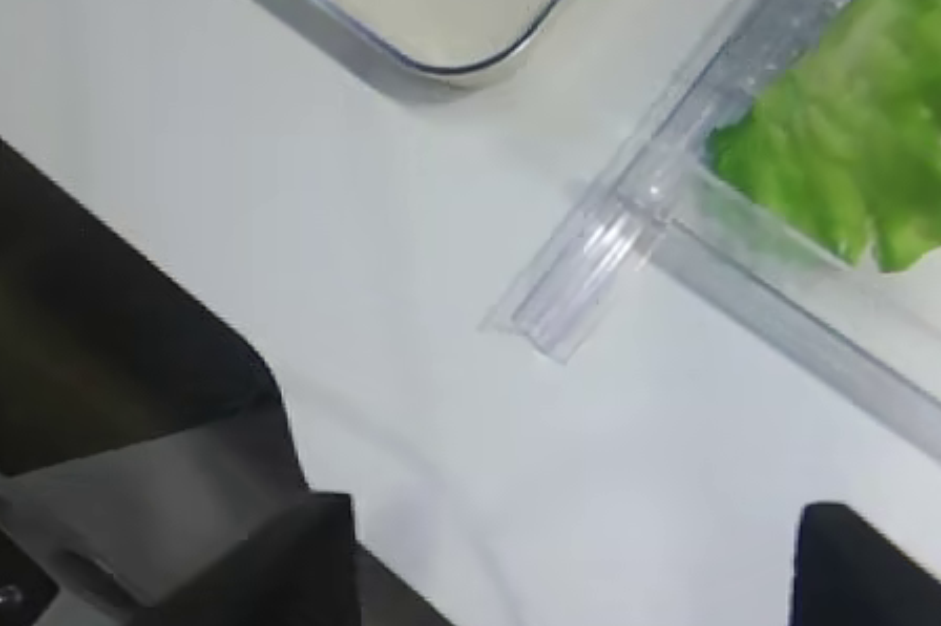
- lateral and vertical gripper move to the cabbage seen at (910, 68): 8 cm to the right; 4 cm up.
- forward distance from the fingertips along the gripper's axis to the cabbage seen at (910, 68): 14 cm.
